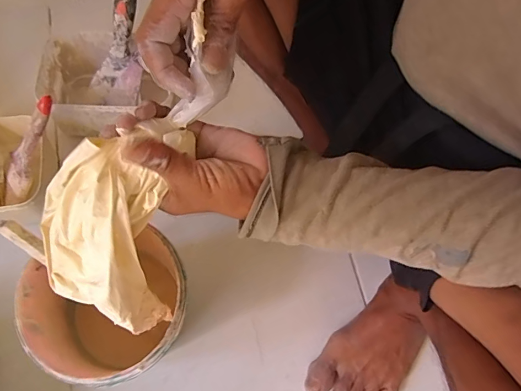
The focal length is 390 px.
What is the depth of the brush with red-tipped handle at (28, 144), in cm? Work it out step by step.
Edges: (42, 96), (15, 204)
Real size ≈ 15.1 cm
Size in the image = √((42 − 15)² + (204 − 96)²) = 111 px
Depth = focal length × real size / size in the image = 390 × 15.1 / 111 = 53.1 cm
